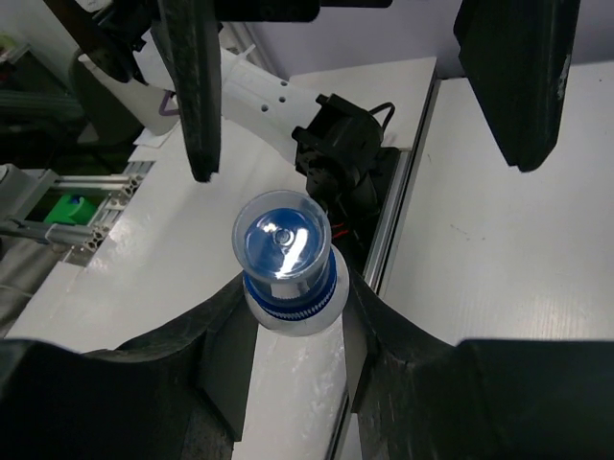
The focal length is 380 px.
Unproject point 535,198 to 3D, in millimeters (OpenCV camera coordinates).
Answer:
(235, -30, 398)

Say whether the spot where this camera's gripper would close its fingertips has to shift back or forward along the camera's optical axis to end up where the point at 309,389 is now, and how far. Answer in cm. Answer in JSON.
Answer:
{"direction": "forward", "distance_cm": 22.2}

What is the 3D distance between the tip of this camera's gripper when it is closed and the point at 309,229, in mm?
85

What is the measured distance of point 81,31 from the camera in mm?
363

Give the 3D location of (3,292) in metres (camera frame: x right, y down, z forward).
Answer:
(-0.709, 0.149, 0.845)

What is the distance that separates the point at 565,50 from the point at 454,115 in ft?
1.478

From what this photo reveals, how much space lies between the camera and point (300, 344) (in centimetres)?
40.2

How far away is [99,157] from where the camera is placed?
7.421 feet

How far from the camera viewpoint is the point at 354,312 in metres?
0.101

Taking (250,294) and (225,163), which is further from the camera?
(225,163)

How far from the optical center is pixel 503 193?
16.41 inches

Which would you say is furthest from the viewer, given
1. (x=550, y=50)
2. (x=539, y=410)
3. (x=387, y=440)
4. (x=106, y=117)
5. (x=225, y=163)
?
(x=106, y=117)

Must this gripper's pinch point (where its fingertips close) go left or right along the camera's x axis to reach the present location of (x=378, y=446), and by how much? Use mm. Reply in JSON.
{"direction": "right", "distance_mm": 18}

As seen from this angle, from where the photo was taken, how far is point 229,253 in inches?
20.67

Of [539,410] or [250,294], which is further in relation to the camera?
[250,294]

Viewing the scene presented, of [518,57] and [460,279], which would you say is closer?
[518,57]

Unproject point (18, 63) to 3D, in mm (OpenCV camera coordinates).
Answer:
(-2157, -1190, 2709)

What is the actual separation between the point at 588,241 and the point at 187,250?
1.634 ft

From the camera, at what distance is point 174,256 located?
569mm

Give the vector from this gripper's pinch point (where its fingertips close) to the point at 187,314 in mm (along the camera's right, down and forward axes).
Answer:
(-26, 3, -54)

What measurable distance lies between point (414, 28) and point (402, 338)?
59.1 centimetres

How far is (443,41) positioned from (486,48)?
51.5 centimetres

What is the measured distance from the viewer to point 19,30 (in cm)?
265.7

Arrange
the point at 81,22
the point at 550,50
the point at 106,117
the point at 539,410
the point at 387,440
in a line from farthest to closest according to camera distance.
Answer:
the point at 106,117, the point at 81,22, the point at 550,50, the point at 387,440, the point at 539,410

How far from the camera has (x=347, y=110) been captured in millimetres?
369

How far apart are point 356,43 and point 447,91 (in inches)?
6.94

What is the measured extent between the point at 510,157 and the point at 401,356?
0.073m
